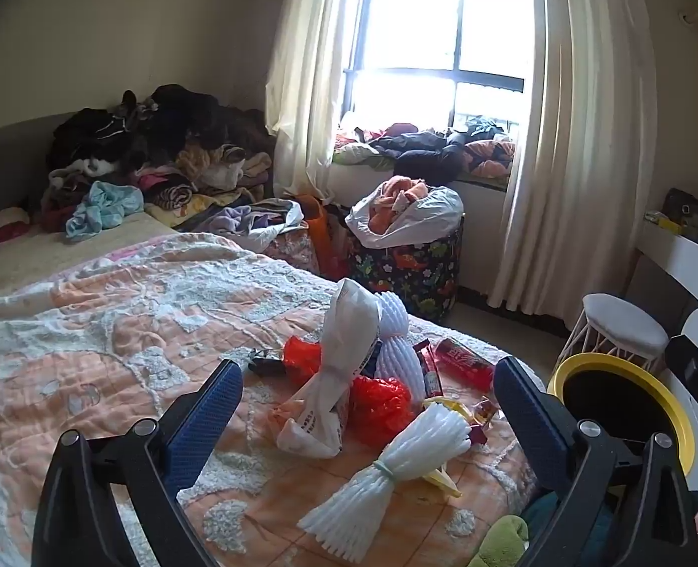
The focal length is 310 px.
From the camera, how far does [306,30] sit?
1.387m

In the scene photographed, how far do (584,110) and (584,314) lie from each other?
0.881 m

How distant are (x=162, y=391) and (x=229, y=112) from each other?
1.840 meters

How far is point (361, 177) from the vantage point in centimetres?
170.5

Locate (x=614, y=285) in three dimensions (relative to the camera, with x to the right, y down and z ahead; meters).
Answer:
(1.207, 0.011, 1.019)

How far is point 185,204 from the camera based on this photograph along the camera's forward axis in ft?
4.614

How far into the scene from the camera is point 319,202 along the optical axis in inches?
66.73

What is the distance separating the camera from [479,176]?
1342mm

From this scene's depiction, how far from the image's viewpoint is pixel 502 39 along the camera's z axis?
1482 mm

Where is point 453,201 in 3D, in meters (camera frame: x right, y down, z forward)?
(0.433, -0.344, 1.202)

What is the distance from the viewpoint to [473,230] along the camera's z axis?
4.601 ft

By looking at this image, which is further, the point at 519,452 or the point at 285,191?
the point at 285,191

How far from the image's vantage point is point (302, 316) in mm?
434

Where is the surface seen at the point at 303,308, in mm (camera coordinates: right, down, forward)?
(-69, 37, 460)

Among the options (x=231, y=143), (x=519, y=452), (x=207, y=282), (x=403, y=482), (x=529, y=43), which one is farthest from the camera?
(x=231, y=143)

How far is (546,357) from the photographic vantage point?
3.814ft

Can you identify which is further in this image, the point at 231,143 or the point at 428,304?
the point at 231,143

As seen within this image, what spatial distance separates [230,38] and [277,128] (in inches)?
49.00

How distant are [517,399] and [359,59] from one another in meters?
2.782

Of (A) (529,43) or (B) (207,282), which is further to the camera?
(A) (529,43)

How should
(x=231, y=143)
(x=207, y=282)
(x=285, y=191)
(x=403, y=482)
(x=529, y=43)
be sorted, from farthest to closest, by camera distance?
(x=285, y=191) → (x=231, y=143) → (x=529, y=43) → (x=207, y=282) → (x=403, y=482)

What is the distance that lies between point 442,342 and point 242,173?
1.555 meters

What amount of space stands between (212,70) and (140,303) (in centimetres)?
242.4
